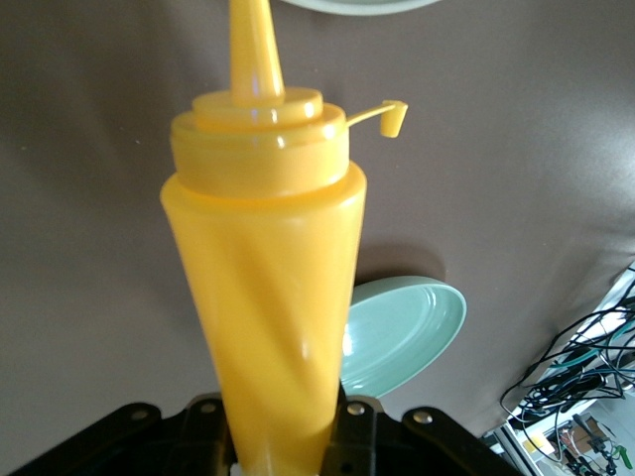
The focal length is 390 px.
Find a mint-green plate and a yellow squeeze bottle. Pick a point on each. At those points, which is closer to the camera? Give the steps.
Mint-green plate: at (404, 317), depth ~ 35.8 cm
Yellow squeeze bottle: at (263, 195), depth ~ 6.7 cm
Comparison: 6.7 < 35.8
Closer to the camera: yellow squeeze bottle
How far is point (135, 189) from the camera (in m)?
0.18
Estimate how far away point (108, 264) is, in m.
0.20
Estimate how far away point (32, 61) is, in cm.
13.3
